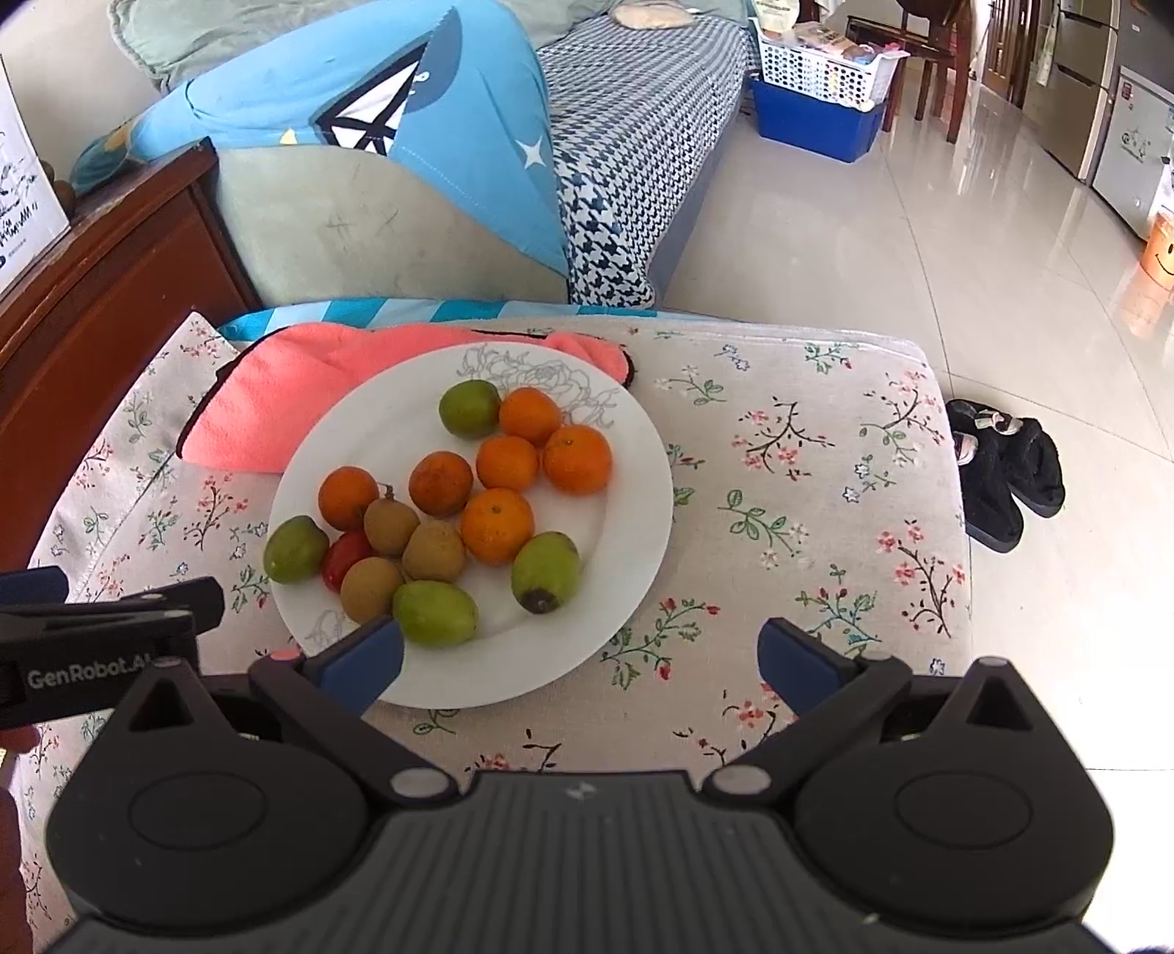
Vertical direction in the photo, the white plate located at (385, 425) to the fruit located at (544, 577): down.
camera-frame move from the orange located at (499, 518) to the fruit located at (544, 577): 2.0cm right, 2.3cm down and 1.5cm back
